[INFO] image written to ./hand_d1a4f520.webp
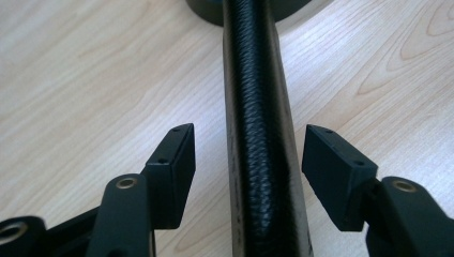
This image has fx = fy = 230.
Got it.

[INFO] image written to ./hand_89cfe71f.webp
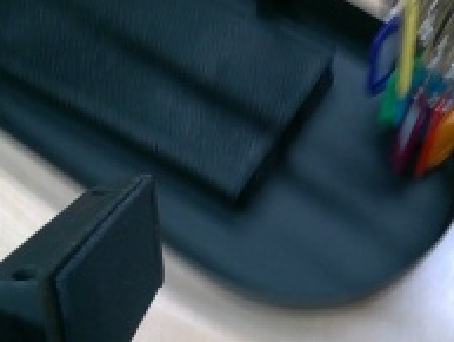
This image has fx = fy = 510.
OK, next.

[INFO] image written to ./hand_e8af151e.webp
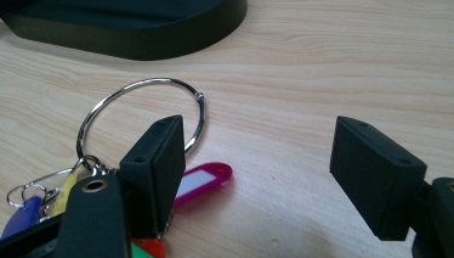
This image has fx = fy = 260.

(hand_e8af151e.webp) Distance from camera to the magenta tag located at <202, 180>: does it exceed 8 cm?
yes
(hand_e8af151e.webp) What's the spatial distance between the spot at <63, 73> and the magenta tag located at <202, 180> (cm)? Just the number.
17.9
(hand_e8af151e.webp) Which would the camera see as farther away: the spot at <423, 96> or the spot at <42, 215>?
spot at <423, 96>
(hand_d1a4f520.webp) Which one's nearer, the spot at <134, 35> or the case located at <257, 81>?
case located at <257, 81>
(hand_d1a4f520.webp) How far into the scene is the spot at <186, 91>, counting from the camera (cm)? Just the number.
21.4
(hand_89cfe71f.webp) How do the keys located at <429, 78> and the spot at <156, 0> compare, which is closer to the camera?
keys located at <429, 78>
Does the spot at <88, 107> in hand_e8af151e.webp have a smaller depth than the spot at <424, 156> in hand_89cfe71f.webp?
yes
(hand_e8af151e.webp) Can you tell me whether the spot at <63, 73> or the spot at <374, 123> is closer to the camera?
spot at <374, 123>
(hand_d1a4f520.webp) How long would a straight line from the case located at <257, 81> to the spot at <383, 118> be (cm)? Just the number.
12.9
